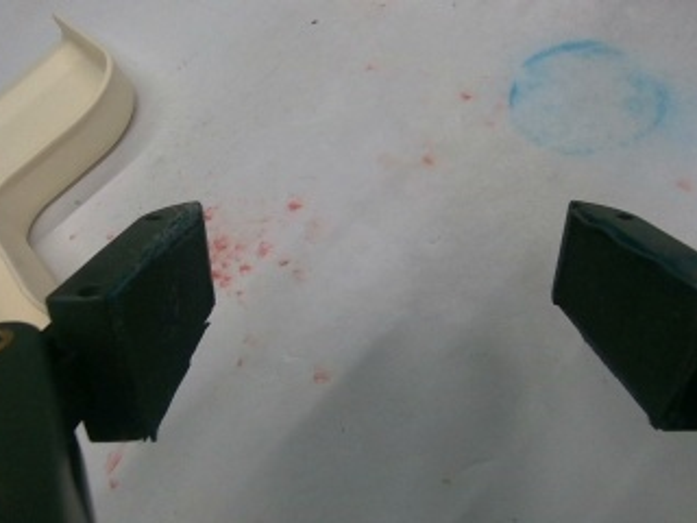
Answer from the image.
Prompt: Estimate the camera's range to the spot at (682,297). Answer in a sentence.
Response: The distance from the camera to the spot at (682,297) is 6.6 centimeters.

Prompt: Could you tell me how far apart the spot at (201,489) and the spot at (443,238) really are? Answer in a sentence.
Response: The real-world distance between the spot at (201,489) and the spot at (443,238) is approximately 9.3 centimeters.

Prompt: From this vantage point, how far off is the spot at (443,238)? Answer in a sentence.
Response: Seen from the camera, the spot at (443,238) lies at a depth of 13.6 centimeters.

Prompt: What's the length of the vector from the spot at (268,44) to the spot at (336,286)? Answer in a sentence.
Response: The spot at (268,44) and the spot at (336,286) sit about 12.4 centimeters from each other.

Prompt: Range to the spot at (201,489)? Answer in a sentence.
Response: From the viewpoint of this photo, the spot at (201,489) is 12.0 centimeters away.

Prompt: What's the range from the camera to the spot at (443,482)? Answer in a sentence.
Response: Seen from the camera, the spot at (443,482) lies at a depth of 10.6 centimeters.

